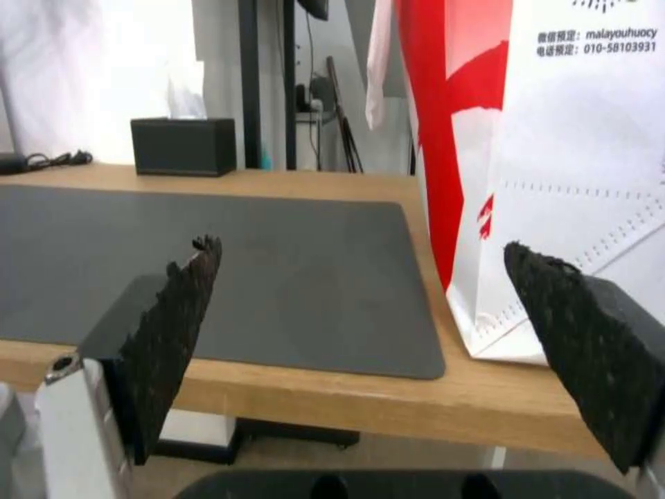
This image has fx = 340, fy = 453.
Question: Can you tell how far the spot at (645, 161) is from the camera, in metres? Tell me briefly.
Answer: Somewhere near 0.191 m.

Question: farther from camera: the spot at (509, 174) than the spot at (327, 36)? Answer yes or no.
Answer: no

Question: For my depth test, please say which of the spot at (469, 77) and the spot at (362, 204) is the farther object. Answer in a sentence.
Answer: The spot at (362, 204) is more distant.

